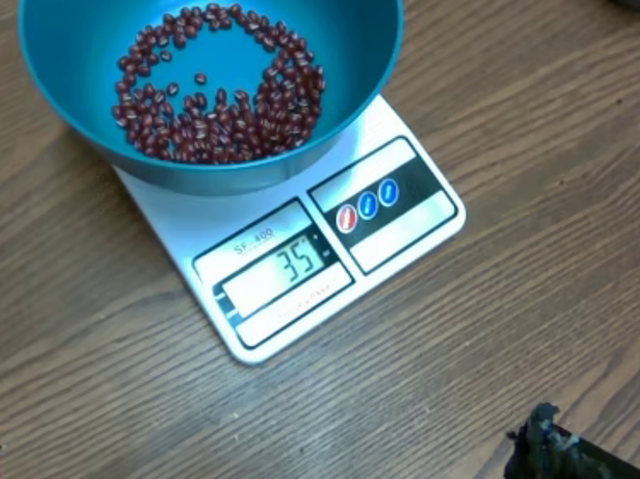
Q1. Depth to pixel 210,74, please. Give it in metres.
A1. I'd say 0.299 m.

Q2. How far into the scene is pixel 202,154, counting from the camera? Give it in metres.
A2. I'd say 0.280 m.

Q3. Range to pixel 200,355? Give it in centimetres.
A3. Somewhere near 28.6 cm.

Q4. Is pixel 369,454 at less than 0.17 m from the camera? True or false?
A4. False

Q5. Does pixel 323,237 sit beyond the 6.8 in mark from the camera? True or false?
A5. True

